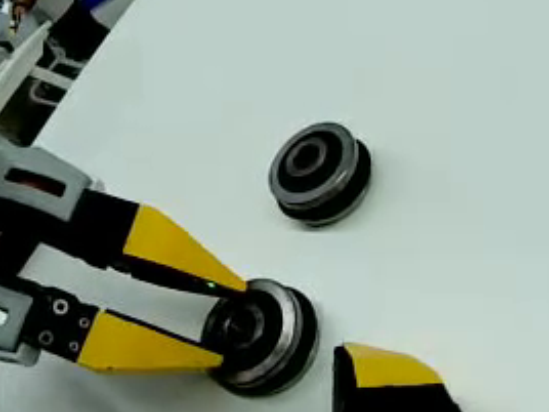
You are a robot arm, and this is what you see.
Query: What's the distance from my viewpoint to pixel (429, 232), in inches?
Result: About 6.0 inches from the camera.
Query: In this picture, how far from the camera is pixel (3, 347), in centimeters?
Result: Estimated at 11.8 centimeters.
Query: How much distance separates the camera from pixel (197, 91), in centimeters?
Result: Estimated at 31.9 centimeters.
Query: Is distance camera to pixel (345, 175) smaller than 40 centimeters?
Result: Yes.
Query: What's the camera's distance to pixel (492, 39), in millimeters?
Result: I'd say 176 millimeters.
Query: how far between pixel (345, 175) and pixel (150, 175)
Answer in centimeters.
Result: I'd say 16.8 centimeters.
